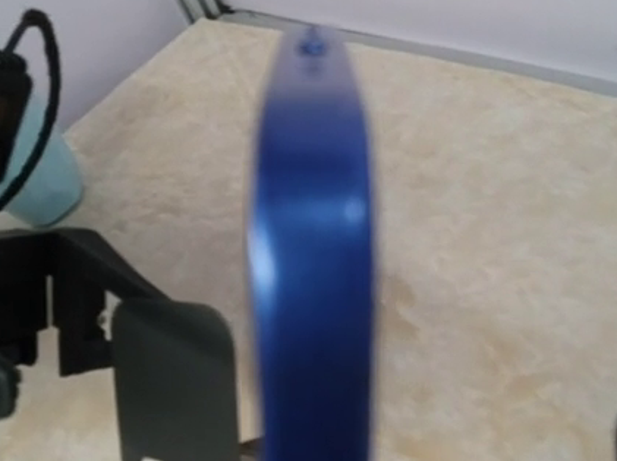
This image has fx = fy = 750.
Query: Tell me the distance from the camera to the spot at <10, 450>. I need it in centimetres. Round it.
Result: About 45 centimetres
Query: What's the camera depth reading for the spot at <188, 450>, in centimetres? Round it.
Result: About 30 centimetres
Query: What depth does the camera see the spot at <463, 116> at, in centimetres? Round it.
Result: About 52 centimetres
